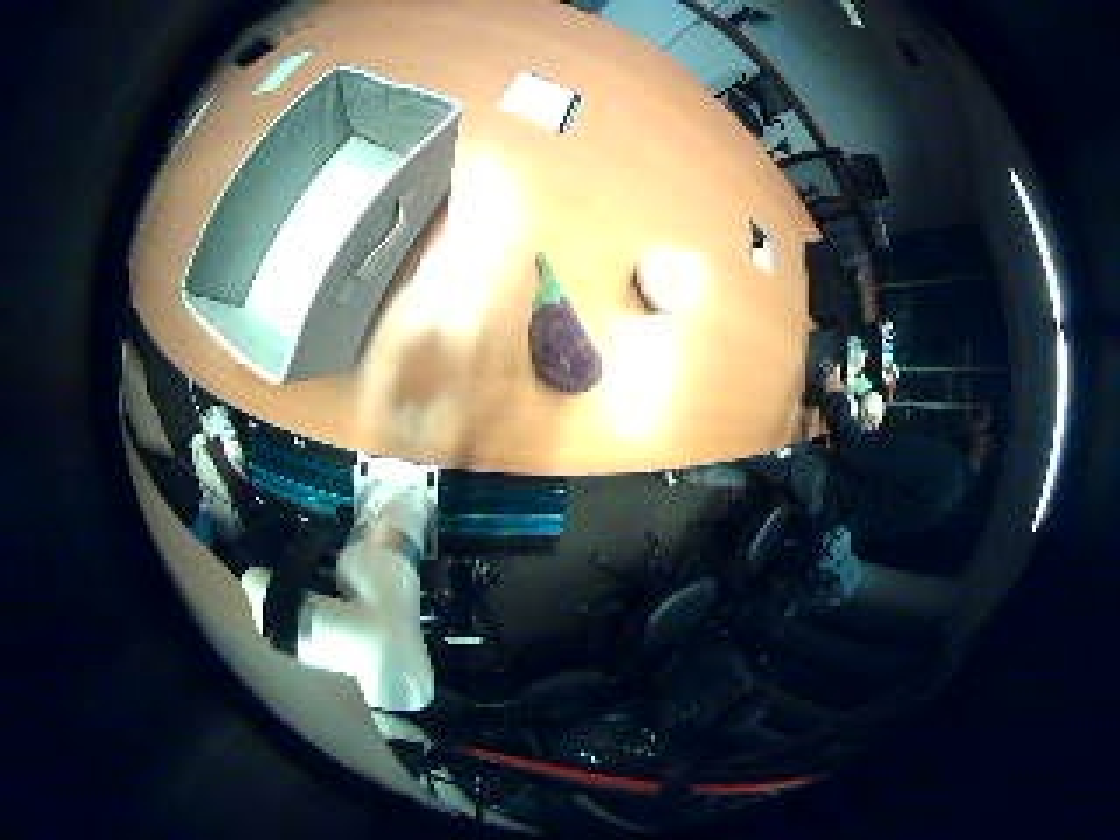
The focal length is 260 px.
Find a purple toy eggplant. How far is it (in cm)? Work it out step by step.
Location: (565, 337)
Endpoints: (530, 341), (576, 316)
Size in the image = sqrt((576 - 530)**2 + (341 - 316)**2) = 52 px
Actual size ~ 7.2 cm
Depth = focal length * actual size / size in the image = 260 * 7.2 / 52 = 36.0 cm
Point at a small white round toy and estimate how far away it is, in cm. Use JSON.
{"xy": [670, 278], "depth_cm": 45.7}
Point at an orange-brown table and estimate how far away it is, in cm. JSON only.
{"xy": [575, 194], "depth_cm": 43.1}
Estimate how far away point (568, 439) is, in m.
0.428
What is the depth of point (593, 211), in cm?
44.8
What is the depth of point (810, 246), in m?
0.960
